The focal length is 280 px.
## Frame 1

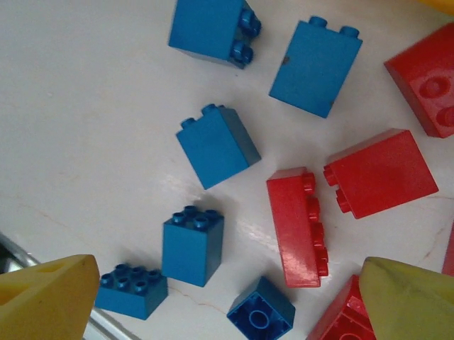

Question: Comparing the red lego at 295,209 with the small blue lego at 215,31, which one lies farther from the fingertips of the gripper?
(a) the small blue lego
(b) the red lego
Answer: a

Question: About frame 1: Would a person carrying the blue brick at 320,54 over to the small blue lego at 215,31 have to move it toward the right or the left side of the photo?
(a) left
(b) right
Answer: a

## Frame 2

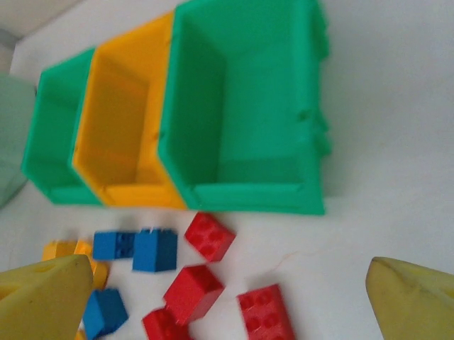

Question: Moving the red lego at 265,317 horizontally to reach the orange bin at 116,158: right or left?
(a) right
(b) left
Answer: b

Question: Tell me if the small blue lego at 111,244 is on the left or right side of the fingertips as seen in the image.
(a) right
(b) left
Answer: b

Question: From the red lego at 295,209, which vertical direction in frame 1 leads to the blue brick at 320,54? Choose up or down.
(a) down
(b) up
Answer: b

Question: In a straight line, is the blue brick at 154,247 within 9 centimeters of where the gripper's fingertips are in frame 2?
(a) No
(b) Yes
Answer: a

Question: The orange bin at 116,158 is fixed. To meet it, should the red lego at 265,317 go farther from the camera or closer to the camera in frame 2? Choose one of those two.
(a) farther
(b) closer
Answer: a

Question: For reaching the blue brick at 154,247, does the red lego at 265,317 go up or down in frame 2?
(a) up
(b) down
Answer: a

